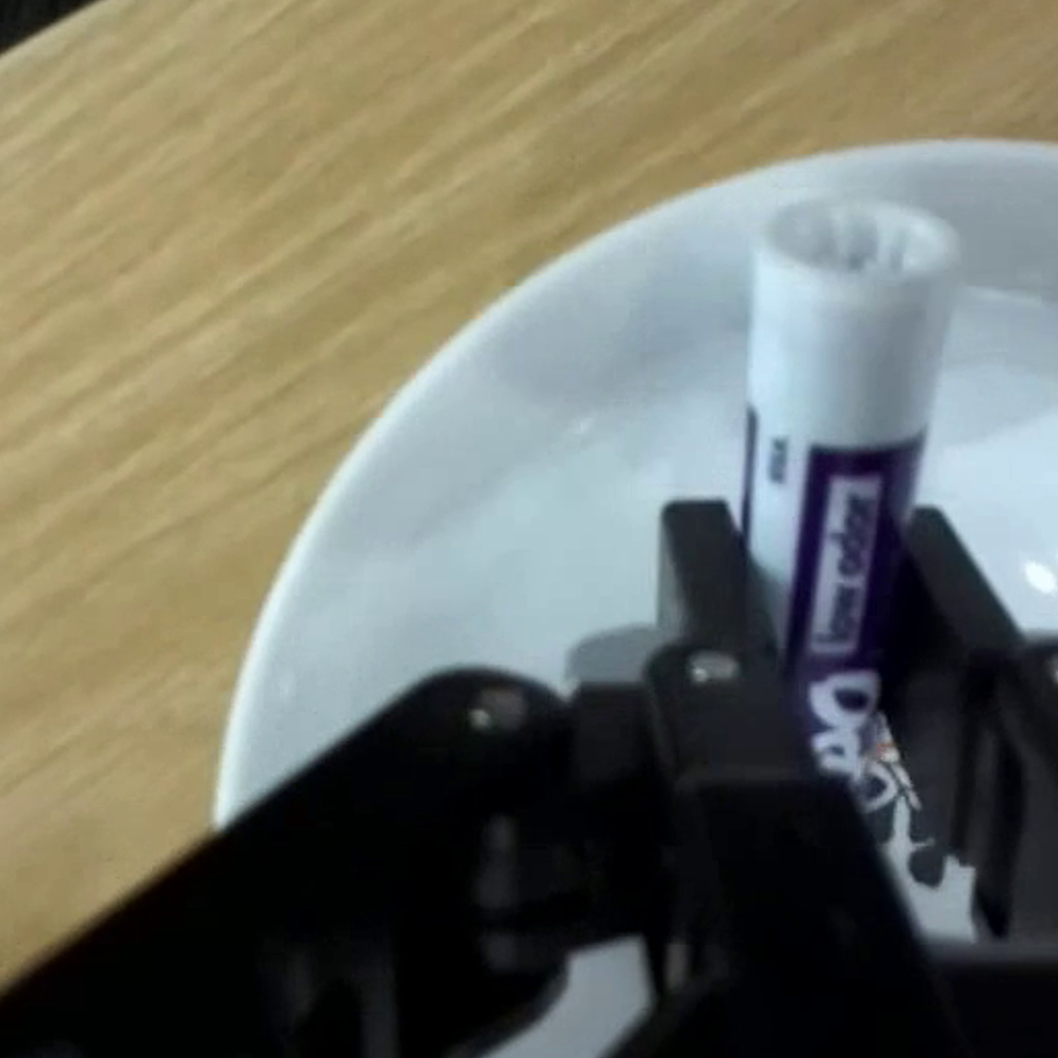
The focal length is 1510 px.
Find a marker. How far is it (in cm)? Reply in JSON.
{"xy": [849, 256], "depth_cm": 14.2}
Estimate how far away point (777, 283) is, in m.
0.138
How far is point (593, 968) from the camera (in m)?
0.190
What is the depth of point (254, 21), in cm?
21.7
